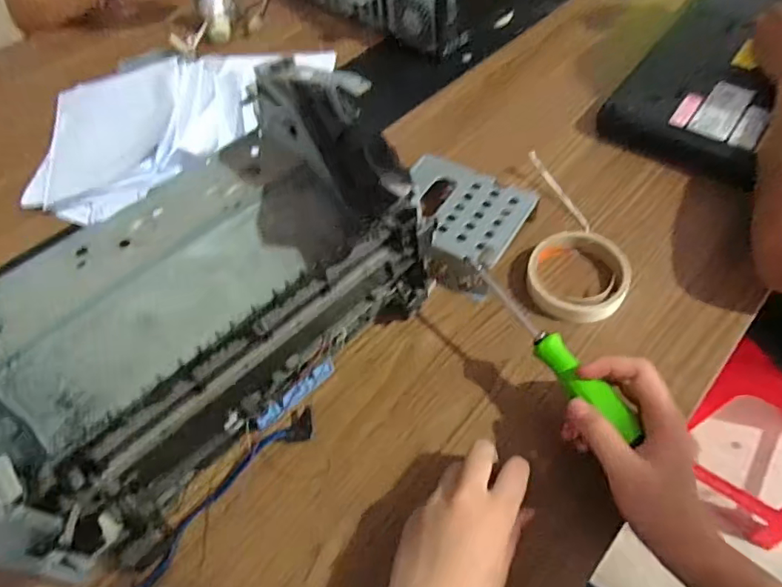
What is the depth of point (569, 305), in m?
0.444
